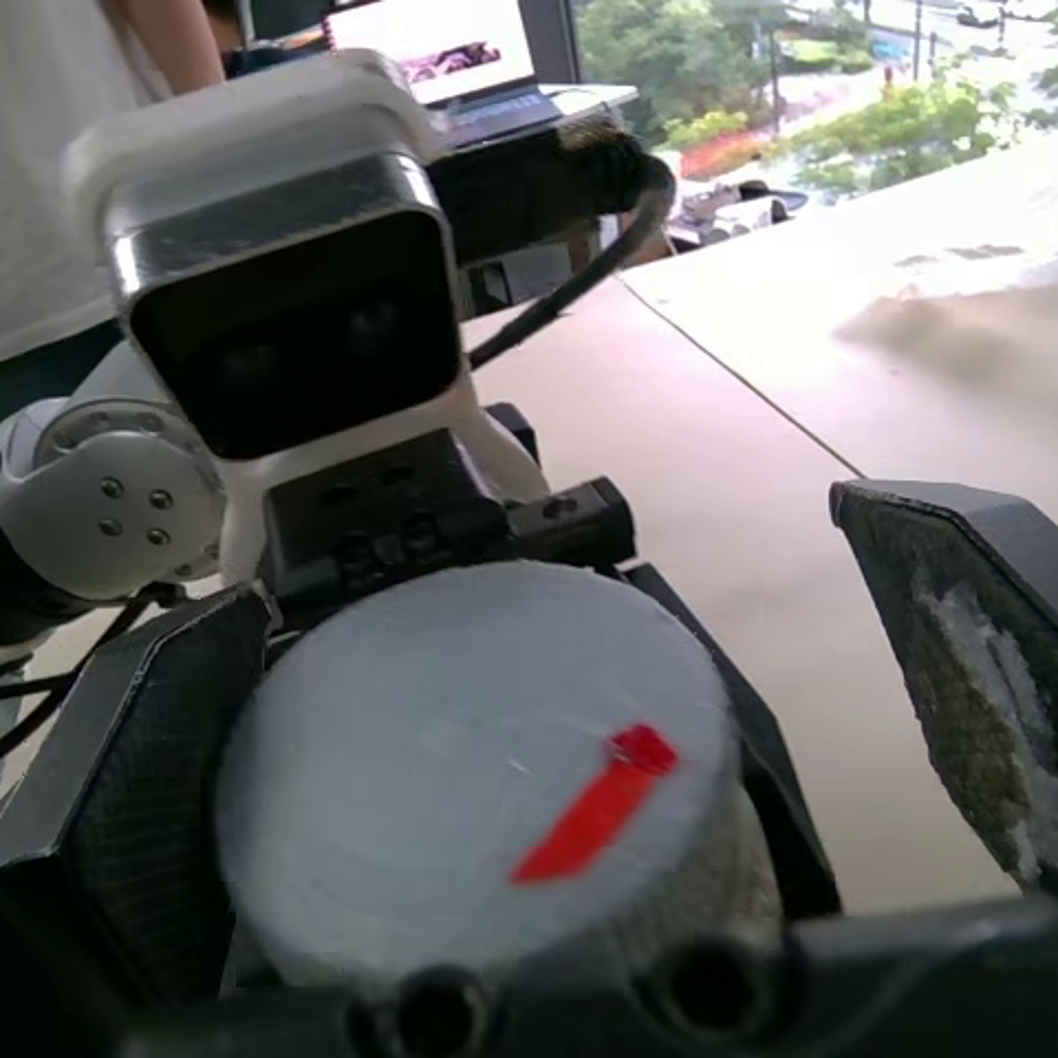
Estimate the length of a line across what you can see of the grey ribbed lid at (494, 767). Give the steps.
Real size ≈ 4.8 cm
Edges: (216, 806), (733, 735)
Size in pixels = √((733 − 216)² + (806 − 735)²) = 522 px
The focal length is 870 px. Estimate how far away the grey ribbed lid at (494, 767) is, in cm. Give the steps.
Distance = focal length × real size / size in pixels = 870 × 4.8 / 522 = 8.0 cm
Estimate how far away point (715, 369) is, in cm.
53.0
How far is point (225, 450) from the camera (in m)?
0.126
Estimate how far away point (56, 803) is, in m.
0.063
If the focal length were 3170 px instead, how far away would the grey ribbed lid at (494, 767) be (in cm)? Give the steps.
Distance = focal length × real size / size in pixels = 3170 × 4.8 / 522 = 29.1 cm
